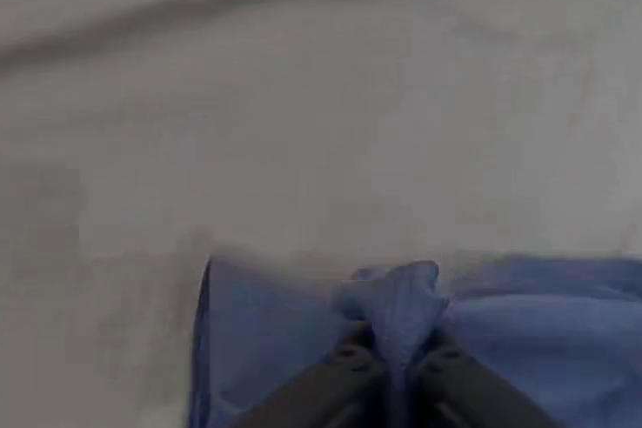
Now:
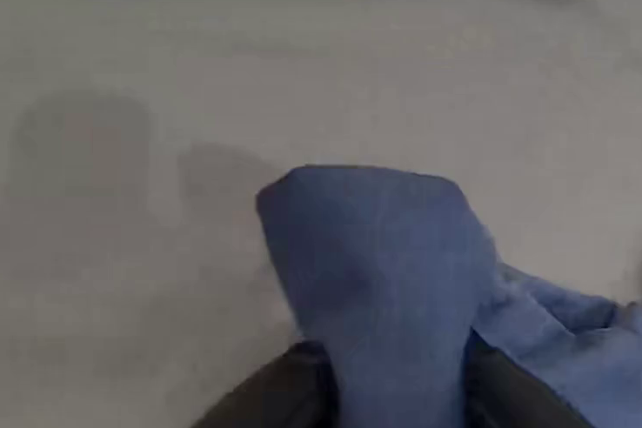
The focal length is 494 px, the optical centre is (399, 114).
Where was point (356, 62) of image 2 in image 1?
[148, 115]
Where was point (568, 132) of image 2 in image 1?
[386, 125]
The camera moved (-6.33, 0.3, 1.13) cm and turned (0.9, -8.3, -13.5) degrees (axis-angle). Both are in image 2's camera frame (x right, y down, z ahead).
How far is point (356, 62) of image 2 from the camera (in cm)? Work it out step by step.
In image 1: (148, 115)
Lens distortion: too large to triangulate
Depth ≈ 21.2 cm
